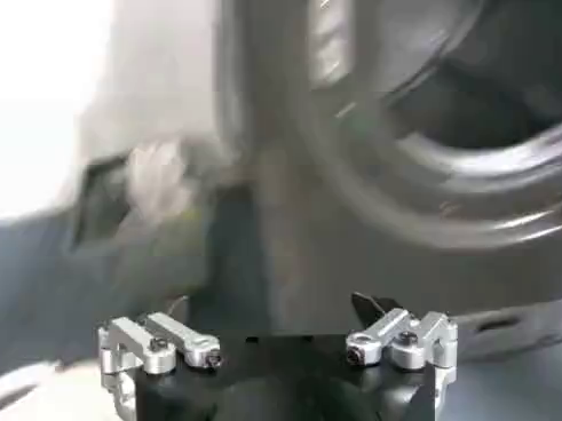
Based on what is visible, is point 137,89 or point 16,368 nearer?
point 16,368

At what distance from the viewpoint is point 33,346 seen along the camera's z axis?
31.98 inches

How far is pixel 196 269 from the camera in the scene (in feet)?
3.225

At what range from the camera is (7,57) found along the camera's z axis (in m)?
1.019

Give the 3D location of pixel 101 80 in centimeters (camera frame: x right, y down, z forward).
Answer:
(-54.3, -39.2, 110.7)

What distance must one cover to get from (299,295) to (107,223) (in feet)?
2.304

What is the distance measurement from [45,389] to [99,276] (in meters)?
0.556

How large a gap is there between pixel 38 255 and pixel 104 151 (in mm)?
384

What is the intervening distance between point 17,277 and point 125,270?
12.49 inches

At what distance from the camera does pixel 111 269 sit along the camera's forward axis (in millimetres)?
1022

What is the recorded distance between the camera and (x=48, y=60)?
1048 millimetres

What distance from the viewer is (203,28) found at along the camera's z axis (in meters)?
1.104

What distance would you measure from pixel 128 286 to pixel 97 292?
92 millimetres

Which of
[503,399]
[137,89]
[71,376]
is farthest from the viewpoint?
[137,89]

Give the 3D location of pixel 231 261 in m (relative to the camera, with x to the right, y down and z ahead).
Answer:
(-0.137, 0.140, 1.034)

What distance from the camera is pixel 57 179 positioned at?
3.986 feet

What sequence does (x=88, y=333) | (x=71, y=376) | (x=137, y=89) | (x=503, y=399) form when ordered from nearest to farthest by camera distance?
1. (x=71, y=376)
2. (x=503, y=399)
3. (x=88, y=333)
4. (x=137, y=89)

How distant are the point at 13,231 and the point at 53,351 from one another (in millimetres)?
627

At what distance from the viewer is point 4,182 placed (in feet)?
3.849

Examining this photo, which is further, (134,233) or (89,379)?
(134,233)

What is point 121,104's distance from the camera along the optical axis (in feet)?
3.785

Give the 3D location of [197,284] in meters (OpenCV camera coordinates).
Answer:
(-0.217, 0.190, 0.960)
